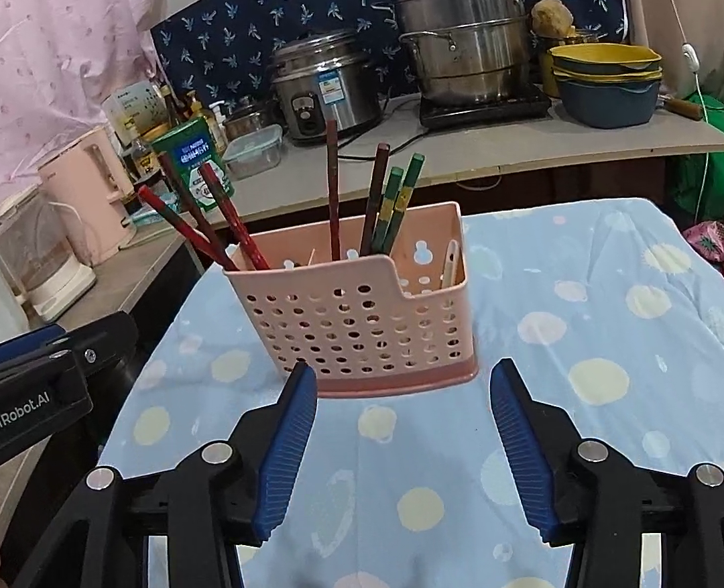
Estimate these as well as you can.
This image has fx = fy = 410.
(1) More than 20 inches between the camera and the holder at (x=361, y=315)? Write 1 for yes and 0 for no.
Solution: 0
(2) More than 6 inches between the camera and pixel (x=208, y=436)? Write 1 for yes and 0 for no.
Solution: 1
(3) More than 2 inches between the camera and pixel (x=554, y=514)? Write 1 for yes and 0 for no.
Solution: 1
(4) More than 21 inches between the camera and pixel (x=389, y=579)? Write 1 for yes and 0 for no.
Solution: 0
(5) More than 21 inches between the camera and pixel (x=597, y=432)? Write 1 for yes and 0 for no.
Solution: 0
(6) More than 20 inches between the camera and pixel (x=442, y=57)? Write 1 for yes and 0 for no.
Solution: 1
